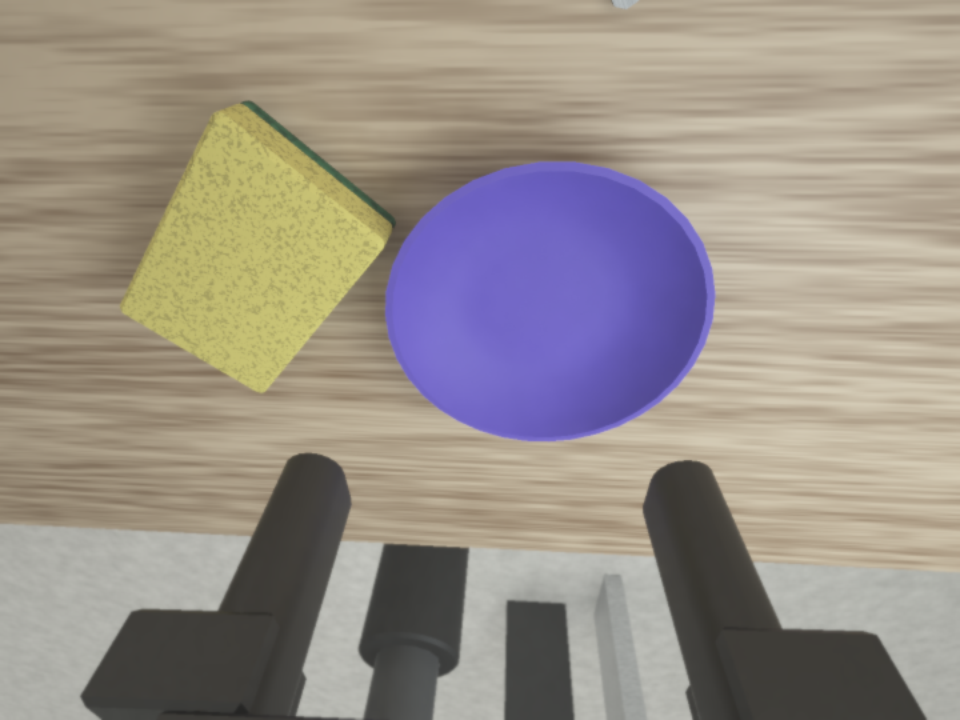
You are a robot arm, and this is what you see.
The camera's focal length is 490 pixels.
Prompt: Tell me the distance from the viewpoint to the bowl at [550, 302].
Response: 22.3 cm

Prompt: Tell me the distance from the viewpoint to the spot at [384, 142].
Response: 19.0 cm

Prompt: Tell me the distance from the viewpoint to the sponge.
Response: 19.3 cm

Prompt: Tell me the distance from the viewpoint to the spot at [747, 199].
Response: 19.4 cm

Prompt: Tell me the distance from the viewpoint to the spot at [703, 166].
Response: 18.8 cm

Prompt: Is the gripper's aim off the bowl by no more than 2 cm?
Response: no

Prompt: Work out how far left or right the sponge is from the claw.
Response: 9.7 cm left

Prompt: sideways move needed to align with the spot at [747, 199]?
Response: 9.8 cm right

